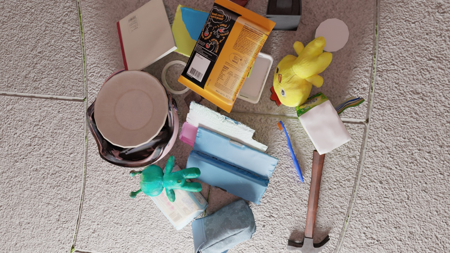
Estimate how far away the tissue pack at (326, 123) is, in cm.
76.0
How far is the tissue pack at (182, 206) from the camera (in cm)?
93.3
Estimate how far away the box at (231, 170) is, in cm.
87.4
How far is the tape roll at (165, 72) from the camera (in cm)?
89.7
